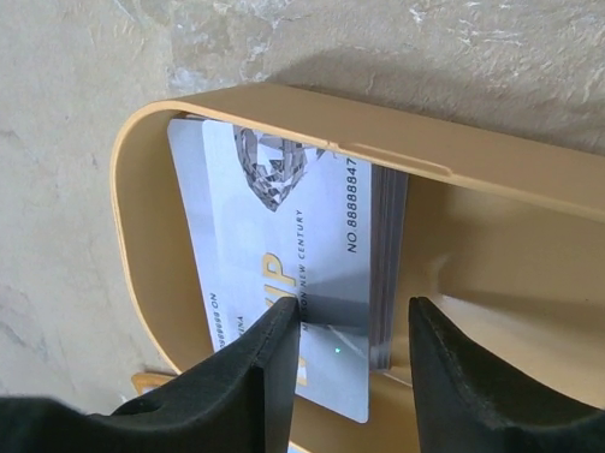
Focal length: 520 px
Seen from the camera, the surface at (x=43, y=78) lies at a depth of 24.7 cm.
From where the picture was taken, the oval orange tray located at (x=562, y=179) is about 9.5 cm away.
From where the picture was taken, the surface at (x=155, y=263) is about 18.2 cm away.
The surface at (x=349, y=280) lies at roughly 13.8 cm from the camera.
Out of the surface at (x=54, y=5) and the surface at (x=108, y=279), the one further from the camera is the surface at (x=108, y=279).
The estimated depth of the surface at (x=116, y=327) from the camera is 29.6 cm.
